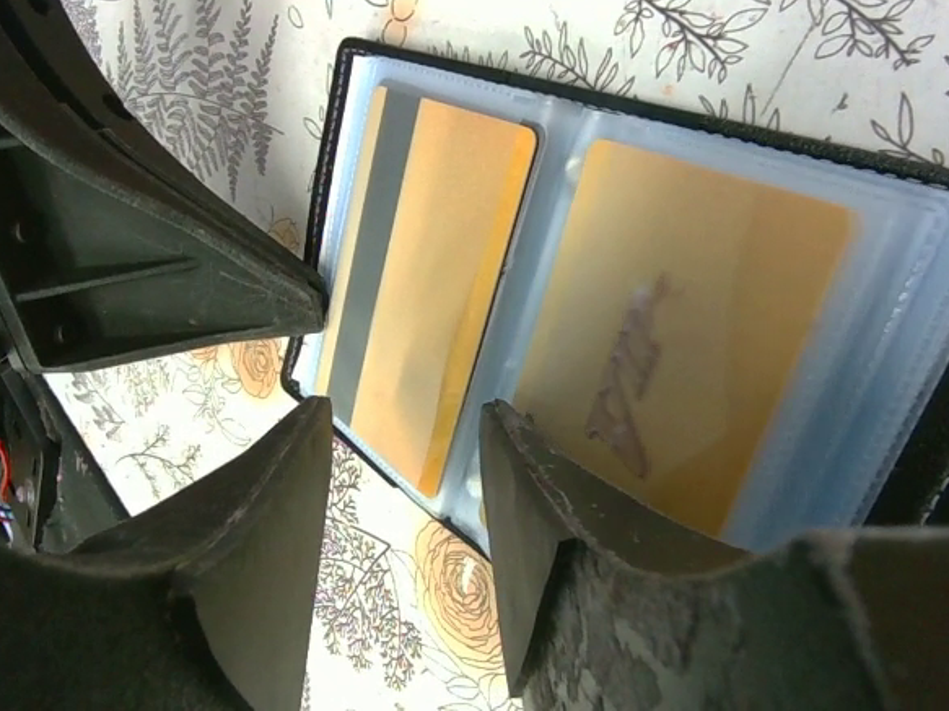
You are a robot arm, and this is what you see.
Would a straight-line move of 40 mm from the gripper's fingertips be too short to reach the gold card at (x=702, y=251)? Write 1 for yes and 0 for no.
1
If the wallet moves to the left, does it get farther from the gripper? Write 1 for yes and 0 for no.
0
